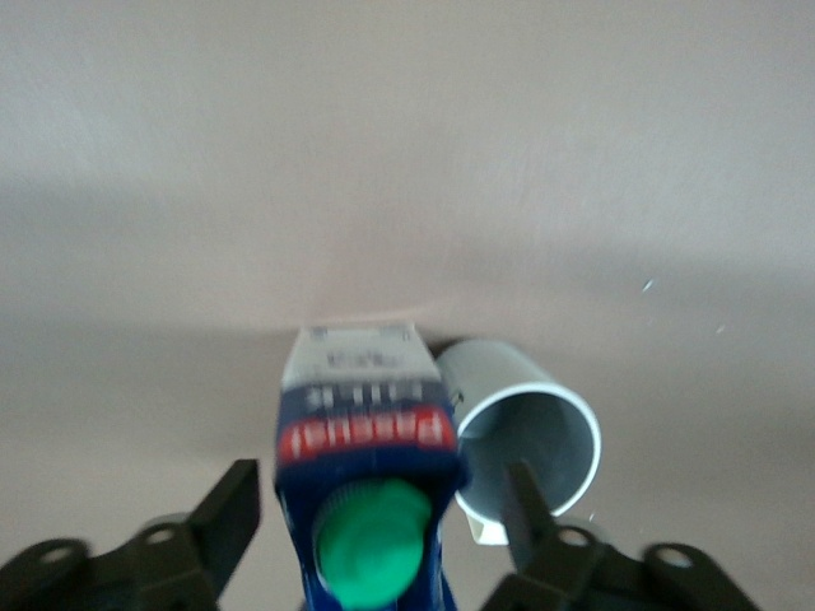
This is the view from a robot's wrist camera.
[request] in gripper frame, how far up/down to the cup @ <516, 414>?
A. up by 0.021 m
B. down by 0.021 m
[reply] B. down by 0.021 m
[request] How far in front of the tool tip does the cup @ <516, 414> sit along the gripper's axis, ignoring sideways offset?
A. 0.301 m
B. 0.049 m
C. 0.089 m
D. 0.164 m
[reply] D. 0.164 m
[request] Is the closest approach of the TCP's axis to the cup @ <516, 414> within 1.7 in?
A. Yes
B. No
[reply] B. No
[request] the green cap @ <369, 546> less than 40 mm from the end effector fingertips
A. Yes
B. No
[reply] A. Yes
